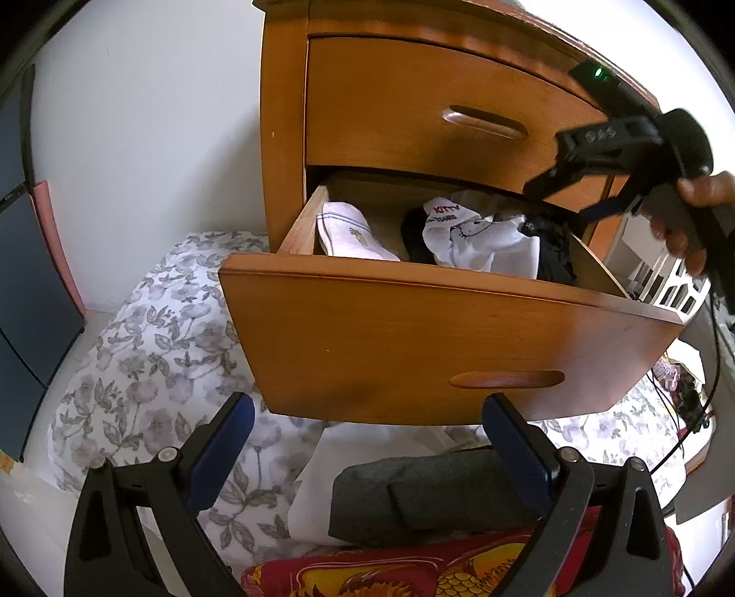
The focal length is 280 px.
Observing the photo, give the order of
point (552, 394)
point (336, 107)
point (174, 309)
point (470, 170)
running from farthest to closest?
point (174, 309) > point (470, 170) > point (336, 107) > point (552, 394)

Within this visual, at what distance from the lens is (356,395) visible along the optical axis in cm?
19.5

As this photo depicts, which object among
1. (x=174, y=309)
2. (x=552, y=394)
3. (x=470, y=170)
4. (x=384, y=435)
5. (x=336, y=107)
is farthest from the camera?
(x=174, y=309)

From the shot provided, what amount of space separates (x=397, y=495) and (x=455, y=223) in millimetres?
280

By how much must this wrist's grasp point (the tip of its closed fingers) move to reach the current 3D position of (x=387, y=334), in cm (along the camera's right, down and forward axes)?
(1.1, -2.5, 2.0)

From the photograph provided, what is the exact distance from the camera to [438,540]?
197 mm

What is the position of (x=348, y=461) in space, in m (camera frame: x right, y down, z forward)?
(-0.020, 0.160, 0.281)

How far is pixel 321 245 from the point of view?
10.65 inches

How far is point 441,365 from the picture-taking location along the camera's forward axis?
16.7cm

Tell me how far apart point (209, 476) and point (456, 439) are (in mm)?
328

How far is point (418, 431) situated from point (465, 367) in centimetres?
17.3

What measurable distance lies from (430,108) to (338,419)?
1.001 feet

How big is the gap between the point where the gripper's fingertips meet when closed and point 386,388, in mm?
60

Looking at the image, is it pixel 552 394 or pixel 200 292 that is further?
pixel 200 292

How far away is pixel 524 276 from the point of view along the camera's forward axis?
0.780 ft

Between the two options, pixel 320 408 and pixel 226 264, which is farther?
pixel 320 408

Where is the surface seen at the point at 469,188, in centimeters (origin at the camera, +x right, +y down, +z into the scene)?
(15.2, -18.7, 36.5)

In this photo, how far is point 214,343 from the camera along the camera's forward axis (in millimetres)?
419

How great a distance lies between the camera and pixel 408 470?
0.658 feet

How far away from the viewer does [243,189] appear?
2.133 feet

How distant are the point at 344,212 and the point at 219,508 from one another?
37.6 centimetres

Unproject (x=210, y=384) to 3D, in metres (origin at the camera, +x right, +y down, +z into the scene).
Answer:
(-0.231, 0.102, 0.363)

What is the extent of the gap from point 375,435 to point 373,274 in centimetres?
24.5

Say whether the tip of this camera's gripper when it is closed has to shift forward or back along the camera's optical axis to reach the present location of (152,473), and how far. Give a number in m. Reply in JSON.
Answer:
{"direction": "back", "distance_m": 0.077}

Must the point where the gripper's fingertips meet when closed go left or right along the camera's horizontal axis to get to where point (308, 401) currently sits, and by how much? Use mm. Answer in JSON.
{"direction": "left", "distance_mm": 43}

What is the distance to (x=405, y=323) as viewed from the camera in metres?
0.14
